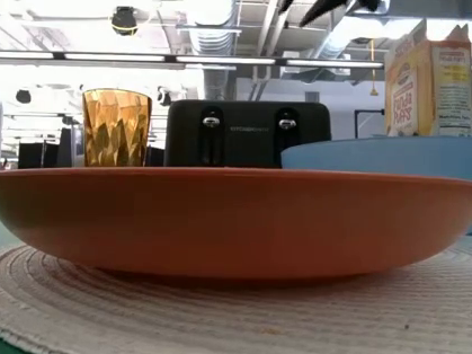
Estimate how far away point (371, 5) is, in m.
0.53
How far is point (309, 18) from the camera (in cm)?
56.4
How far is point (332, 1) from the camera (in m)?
0.53
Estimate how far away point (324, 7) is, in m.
0.54
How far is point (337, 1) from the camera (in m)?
0.53
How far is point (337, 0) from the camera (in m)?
0.53
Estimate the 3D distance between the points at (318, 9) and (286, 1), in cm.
5.0
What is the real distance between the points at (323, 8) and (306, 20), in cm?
3.3
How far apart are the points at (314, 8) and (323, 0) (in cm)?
1.8
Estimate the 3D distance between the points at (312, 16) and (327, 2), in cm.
2.9
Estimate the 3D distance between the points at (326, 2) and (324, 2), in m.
0.004
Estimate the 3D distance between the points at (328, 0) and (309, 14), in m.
0.04
